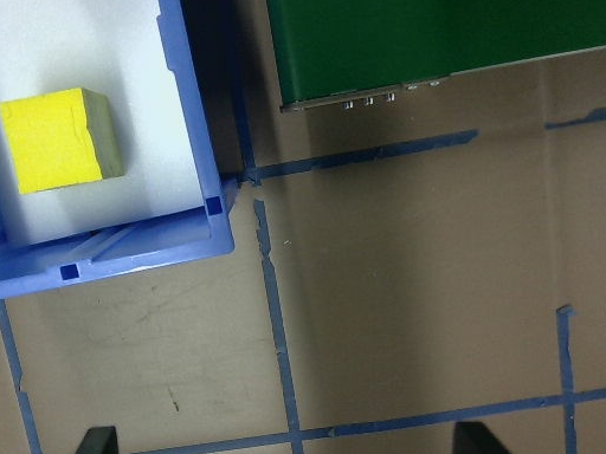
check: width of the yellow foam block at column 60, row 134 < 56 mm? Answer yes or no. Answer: no
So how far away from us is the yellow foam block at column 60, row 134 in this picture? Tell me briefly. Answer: The yellow foam block at column 60, row 134 sits about 365 mm away.
